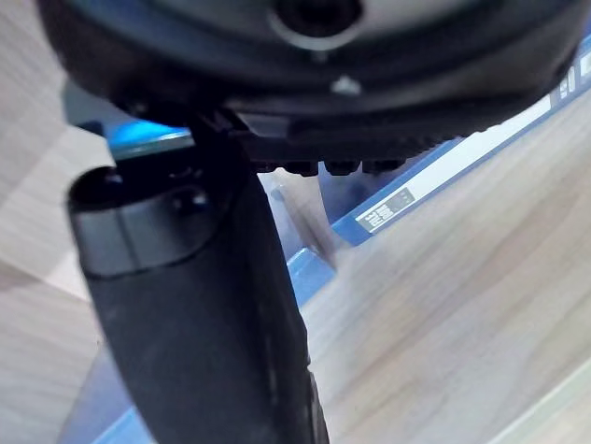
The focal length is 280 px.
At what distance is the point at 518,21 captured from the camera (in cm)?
4.4

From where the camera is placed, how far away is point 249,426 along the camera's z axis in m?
0.06

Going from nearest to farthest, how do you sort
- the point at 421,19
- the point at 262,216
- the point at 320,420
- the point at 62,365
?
the point at 421,19 → the point at 262,216 → the point at 320,420 → the point at 62,365

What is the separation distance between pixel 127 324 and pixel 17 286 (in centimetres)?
43.8

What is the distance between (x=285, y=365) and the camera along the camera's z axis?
63 millimetres

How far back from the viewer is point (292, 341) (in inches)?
2.76

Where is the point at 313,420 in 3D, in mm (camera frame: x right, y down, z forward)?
(5, 55, 78)

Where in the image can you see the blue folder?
(435, 177)

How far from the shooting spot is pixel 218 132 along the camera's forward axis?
0.200ft

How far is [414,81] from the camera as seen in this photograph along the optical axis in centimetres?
5.1

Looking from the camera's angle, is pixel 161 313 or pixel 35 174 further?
pixel 35 174

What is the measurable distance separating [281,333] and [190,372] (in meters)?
0.02

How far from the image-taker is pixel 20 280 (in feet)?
1.17

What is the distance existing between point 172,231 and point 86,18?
0.04 metres

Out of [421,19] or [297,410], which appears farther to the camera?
[297,410]

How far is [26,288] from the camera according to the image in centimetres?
35.7

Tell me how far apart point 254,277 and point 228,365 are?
0.02m

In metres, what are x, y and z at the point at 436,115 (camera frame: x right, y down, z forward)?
(0.027, -0.021, 0.055)
